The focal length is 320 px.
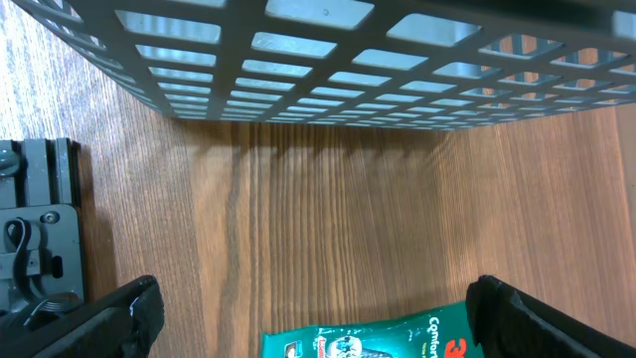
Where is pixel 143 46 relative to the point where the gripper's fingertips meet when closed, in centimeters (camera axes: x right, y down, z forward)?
(-5.9, -7.9, 1.4)

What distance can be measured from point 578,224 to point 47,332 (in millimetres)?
603

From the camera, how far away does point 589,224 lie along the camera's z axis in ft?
1.583

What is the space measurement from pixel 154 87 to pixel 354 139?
0.226 m

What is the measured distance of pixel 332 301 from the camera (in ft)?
1.076

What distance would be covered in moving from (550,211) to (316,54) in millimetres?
480

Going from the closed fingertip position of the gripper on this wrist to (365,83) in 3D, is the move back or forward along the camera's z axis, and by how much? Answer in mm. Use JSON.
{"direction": "forward", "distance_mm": 54}

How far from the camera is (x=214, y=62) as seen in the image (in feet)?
0.409

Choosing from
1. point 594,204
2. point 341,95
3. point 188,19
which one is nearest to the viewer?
point 188,19

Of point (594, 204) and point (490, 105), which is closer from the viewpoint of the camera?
point (490, 105)

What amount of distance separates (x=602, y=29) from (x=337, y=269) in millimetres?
281

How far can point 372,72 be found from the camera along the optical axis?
5.31 inches

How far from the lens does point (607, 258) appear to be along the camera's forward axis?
49.0 cm

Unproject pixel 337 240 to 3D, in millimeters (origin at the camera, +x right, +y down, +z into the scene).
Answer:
(19, 62, 335)

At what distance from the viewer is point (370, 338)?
0.325 m

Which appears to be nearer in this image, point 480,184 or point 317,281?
point 317,281

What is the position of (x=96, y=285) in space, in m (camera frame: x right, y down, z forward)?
(-0.181, 0.086, 0.260)

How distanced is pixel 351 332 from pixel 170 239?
19.6cm

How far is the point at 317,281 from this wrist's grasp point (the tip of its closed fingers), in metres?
0.239

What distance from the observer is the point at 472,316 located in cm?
9.6

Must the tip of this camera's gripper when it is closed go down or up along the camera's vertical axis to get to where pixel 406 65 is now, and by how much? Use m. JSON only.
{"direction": "up", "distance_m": 0.079}

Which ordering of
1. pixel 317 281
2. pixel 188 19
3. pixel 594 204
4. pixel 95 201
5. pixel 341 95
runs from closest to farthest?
1. pixel 188 19
2. pixel 341 95
3. pixel 95 201
4. pixel 317 281
5. pixel 594 204

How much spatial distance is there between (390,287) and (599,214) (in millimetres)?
387

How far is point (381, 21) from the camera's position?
3.59 inches

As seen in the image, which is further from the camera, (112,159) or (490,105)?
(112,159)

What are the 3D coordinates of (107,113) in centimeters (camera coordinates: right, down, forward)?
(-17.9, -5.6, 27.2)

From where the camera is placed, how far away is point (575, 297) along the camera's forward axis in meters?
0.458
